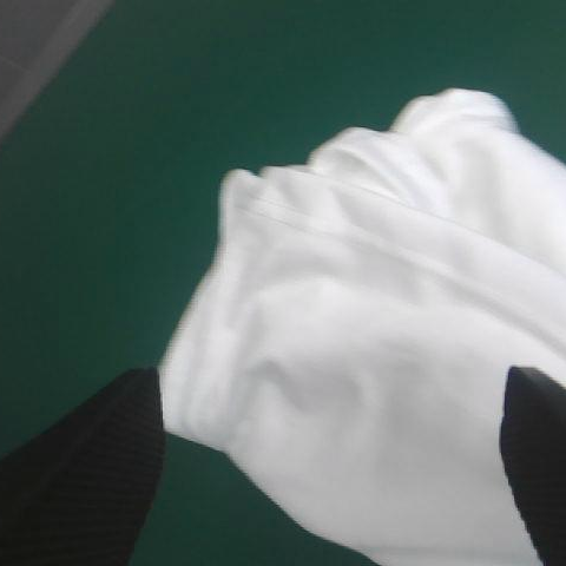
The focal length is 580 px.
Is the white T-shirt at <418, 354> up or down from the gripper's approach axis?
down
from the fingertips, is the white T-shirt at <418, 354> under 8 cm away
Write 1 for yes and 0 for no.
0
